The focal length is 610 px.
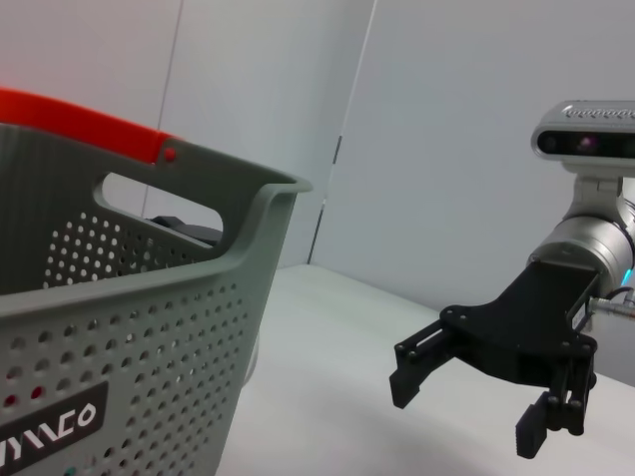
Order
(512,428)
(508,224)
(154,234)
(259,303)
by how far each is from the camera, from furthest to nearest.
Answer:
(508,224)
(512,428)
(154,234)
(259,303)

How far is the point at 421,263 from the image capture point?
888 mm

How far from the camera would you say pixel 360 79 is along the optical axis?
0.905 metres

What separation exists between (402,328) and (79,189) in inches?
17.07

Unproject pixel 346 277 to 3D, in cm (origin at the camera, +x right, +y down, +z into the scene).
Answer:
(4.4, 6.0, 91.4)

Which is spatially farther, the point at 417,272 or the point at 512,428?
the point at 417,272

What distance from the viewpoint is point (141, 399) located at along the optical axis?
26.0 cm

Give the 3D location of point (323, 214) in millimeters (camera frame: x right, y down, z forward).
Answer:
(10, -37, 942)

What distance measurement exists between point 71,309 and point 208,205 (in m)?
0.197

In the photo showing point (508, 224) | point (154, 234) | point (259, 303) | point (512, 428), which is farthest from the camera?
point (508, 224)

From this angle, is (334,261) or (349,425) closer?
(349,425)

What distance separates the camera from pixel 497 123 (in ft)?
2.742

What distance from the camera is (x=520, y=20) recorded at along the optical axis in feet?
2.678

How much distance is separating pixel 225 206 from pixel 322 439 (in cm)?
18.9

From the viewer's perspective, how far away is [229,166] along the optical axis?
0.386 metres

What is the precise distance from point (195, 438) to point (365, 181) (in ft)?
2.099

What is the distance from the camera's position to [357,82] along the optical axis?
907 millimetres

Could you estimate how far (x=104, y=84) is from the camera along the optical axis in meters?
0.511

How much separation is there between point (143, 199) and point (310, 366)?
0.748ft

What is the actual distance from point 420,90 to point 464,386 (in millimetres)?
445

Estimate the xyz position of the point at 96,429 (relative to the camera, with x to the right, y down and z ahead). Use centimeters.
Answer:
(-8.6, 7.5, 23.8)

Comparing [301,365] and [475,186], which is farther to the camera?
[475,186]

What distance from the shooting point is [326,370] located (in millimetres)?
564
